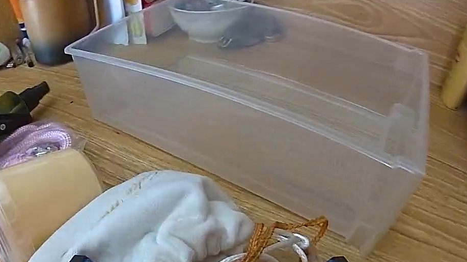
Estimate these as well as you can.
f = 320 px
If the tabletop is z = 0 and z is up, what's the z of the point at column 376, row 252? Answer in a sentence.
The point at column 376, row 252 is 0.000 m above the tabletop.

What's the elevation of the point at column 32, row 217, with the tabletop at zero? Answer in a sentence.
The point at column 32, row 217 is 0.058 m above the tabletop.

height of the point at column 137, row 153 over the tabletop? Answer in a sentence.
Measured up from the tabletop, the point at column 137, row 153 is at 0.000 m.

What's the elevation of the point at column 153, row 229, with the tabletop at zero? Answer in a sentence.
The point at column 153, row 229 is 0.063 m above the tabletop.

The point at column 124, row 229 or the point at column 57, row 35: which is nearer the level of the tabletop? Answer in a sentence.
The one that's lower is the point at column 57, row 35.

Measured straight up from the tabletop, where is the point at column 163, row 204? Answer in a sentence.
Relative to the tabletop, the height of the point at column 163, row 204 is 0.066 m.

